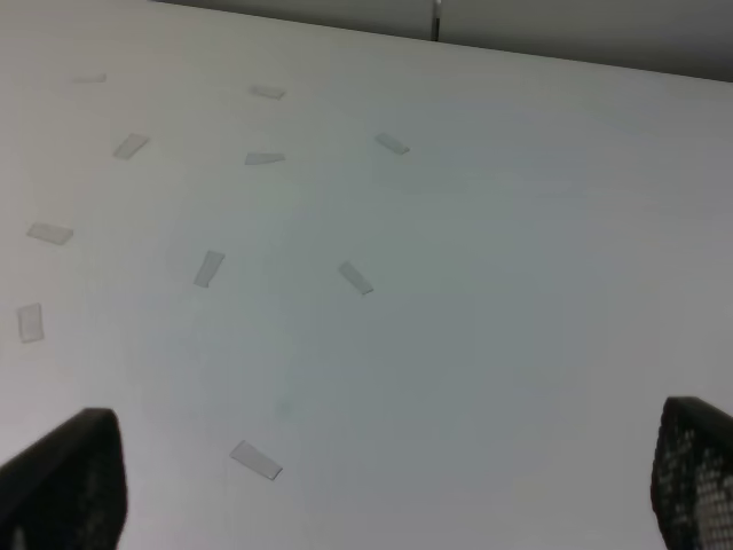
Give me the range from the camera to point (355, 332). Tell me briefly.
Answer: Looks like 45.9 cm.
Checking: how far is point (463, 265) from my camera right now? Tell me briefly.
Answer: Point (463, 265) sits about 49.9 cm away.
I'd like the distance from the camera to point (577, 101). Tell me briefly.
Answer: About 62.4 cm from the camera.
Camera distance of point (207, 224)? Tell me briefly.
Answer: Estimated at 52.0 cm.
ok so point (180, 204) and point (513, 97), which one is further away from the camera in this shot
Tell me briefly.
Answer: I think point (513, 97).
